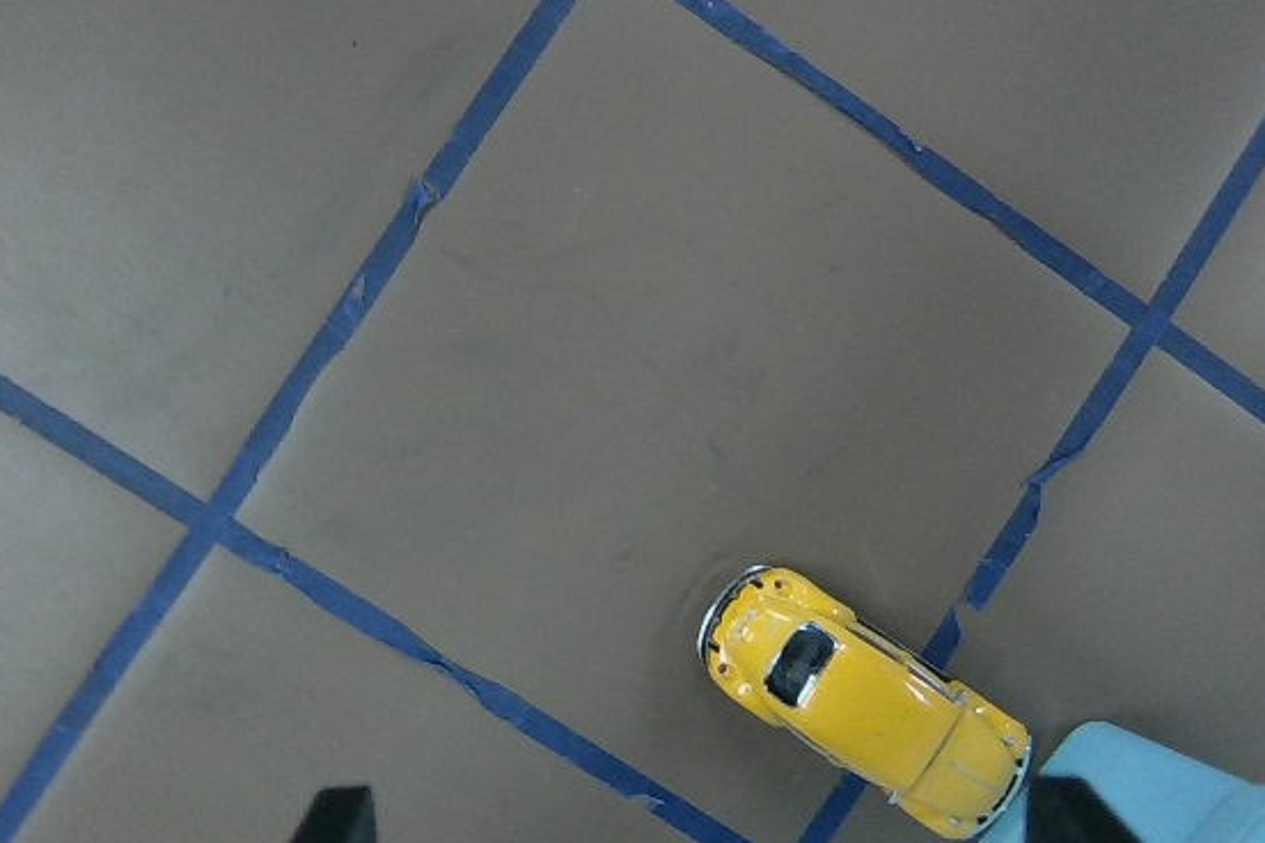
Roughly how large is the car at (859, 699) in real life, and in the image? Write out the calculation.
Real span: about 12.0 cm
Opposite edges: (715, 603), (1009, 799)
Span in the image = sqrt((1009 - 715)^2 + (799 - 603)^2) = 353 px
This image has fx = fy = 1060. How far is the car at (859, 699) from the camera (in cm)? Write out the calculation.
Distance = focal length * real span / span in the image = 1060 * 12.0 / 353 = 36.0 cm
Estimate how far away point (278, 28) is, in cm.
34.9
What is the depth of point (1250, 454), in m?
0.386
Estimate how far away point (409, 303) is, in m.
0.358
